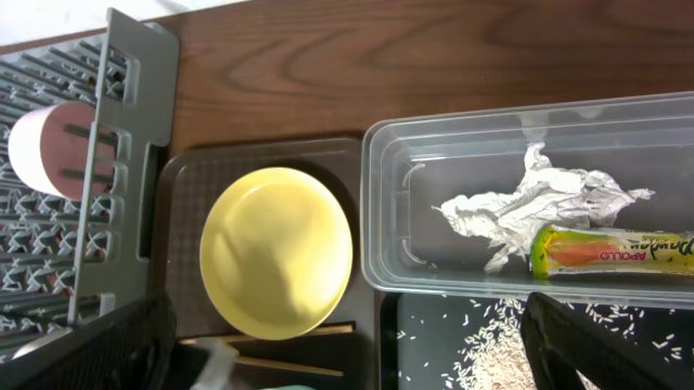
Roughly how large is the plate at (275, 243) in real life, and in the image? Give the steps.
Actual size ~ 18.7 cm
Opposite edges: (275, 168), (275, 339)
Size in the image = 339 - 168 = 171 px
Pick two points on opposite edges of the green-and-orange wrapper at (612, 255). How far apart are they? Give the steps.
Actual size ~ 3.5 cm
Opposite edges: (612, 229), (612, 272)
Size in the image = 272 - 229 = 43 px
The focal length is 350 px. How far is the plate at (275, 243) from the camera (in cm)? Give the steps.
Depth = focal length * actual size / size in the image = 350 * 18.7 / 171 = 38.3 cm
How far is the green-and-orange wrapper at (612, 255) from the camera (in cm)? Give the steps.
Depth = focal length * actual size / size in the image = 350 * 3.5 / 43 = 28.5 cm
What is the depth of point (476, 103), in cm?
36.1
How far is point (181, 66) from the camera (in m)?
0.492
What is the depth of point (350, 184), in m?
0.387
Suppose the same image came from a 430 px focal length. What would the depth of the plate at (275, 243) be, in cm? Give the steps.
Depth = focal length * actual size / size in the image = 430 * 18.7 / 171 = 47.0 cm
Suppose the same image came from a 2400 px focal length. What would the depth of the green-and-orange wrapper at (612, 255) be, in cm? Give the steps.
Depth = focal length * actual size / size in the image = 2400 * 3.5 / 43 = 195.3 cm
